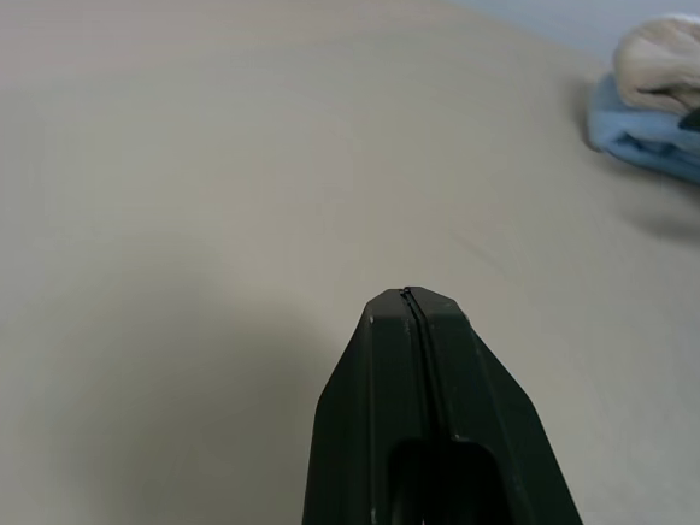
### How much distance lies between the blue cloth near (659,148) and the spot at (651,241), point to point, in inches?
4.5 in.

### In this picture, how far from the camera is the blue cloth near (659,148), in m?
0.337 m.

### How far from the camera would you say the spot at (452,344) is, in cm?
6.9 cm.

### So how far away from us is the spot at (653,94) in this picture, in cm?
32.7 cm.

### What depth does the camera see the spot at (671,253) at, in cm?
25.9 cm.

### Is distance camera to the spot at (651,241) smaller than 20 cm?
No.

